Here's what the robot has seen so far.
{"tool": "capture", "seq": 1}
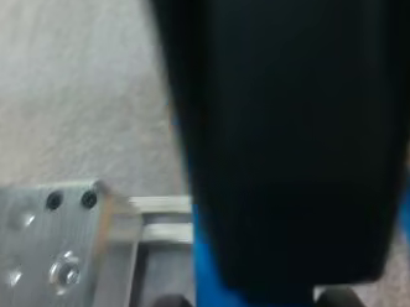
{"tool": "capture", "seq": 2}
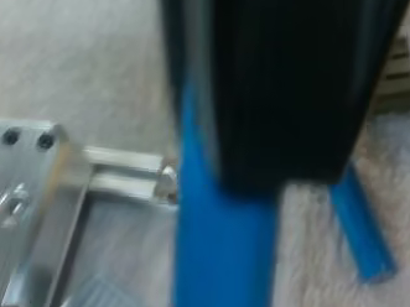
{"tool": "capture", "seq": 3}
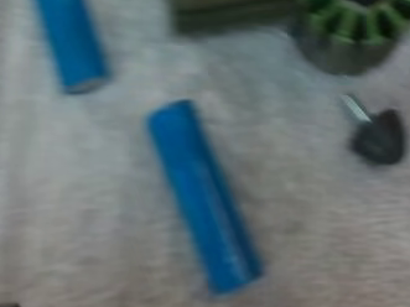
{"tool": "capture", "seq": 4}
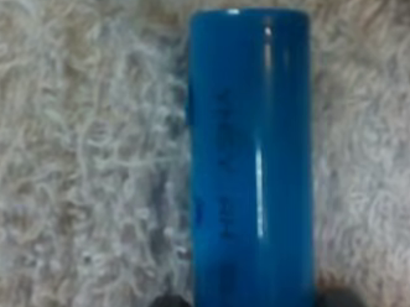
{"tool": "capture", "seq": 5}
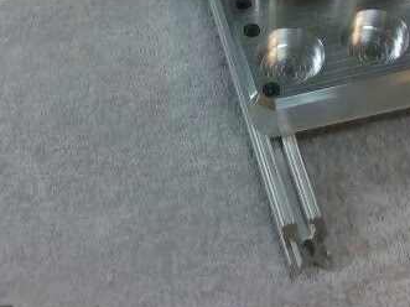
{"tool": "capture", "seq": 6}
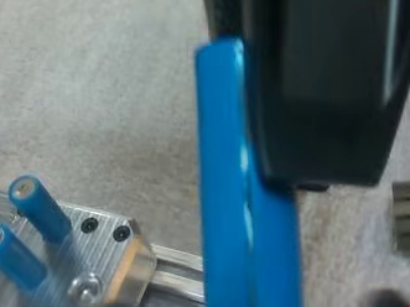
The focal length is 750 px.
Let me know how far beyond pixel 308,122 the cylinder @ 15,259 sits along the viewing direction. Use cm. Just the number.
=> 27.8
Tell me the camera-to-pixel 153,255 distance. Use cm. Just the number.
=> 45.5
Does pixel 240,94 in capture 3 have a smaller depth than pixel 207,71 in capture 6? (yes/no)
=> No
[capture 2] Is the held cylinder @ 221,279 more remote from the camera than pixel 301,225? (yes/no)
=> No
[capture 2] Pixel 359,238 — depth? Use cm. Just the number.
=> 37.3
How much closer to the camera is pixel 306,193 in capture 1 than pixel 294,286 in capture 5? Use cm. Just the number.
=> 34.0
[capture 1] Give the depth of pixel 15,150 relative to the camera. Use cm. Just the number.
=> 50.2
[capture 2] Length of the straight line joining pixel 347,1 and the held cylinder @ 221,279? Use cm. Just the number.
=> 5.1
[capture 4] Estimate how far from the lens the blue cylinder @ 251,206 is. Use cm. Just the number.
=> 9.0
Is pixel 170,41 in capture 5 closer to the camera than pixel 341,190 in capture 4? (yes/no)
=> No
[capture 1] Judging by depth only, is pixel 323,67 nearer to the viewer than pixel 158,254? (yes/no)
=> Yes
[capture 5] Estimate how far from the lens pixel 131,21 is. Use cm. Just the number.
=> 53.5
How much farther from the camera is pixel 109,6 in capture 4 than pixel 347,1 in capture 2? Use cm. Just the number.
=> 2.1
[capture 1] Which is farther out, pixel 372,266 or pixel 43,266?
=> pixel 43,266
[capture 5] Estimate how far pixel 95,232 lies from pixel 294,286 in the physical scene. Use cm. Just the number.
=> 12.2
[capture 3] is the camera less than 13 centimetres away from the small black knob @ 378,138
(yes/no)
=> No
